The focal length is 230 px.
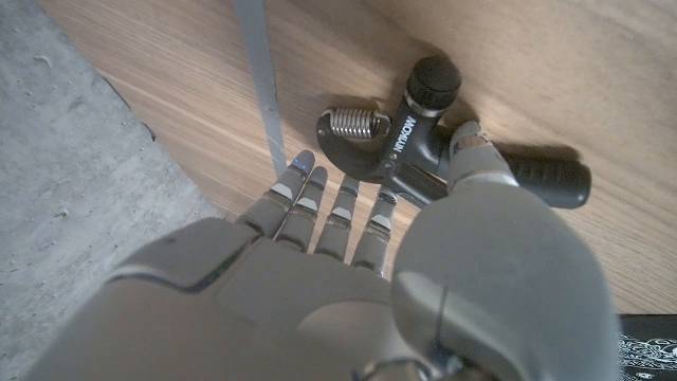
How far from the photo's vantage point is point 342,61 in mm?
119

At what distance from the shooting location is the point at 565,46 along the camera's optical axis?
0.082 meters

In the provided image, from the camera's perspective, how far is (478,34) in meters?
0.088

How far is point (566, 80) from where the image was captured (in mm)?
90

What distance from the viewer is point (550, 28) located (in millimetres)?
79

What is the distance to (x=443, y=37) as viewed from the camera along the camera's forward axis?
93 mm

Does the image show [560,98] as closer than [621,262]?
Yes

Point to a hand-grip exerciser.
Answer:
[424, 143]

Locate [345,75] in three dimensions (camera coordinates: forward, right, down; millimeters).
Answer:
(124, 1, -60)

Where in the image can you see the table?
(635, 95)

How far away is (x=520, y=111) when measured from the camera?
10.5 cm

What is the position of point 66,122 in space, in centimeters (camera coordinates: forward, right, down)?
(30.2, -35.7, -9.1)

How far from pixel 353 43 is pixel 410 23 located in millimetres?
27

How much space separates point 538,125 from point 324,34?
106 millimetres

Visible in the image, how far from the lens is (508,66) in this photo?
93mm

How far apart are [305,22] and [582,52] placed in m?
0.109

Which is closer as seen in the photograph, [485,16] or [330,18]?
[485,16]

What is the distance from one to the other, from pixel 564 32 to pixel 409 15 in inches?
2.05
